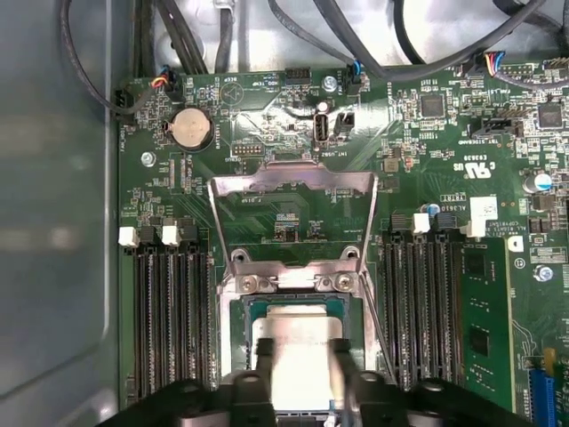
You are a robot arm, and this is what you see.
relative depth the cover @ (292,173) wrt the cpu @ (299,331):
2.4 cm
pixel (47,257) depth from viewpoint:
13.3 cm
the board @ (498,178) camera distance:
17.4 cm
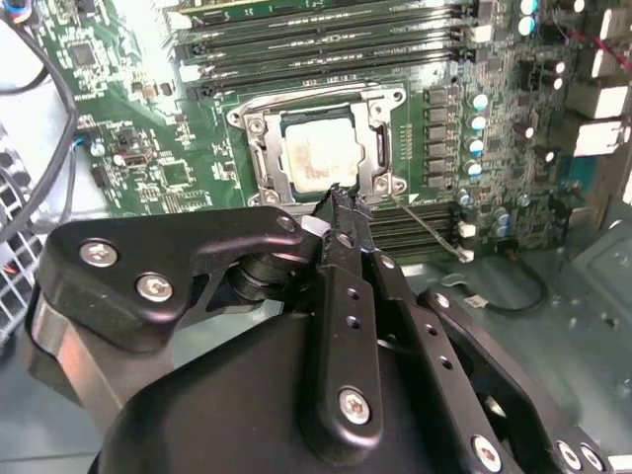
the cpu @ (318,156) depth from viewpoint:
23.1 cm
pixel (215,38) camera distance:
20.2 cm
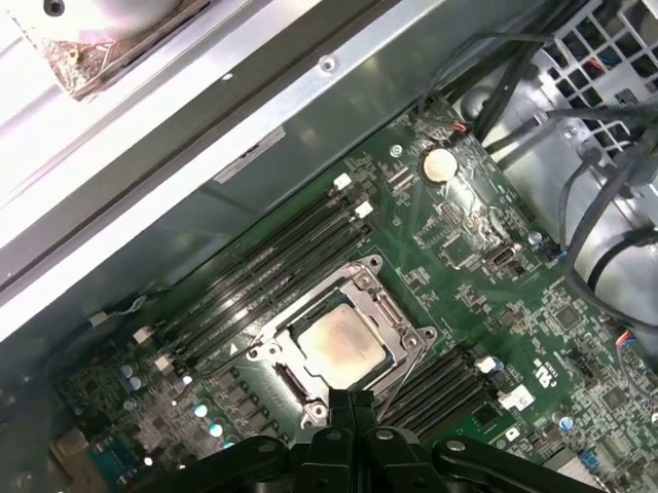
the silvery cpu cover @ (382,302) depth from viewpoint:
24.4 cm
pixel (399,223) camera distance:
25.1 cm
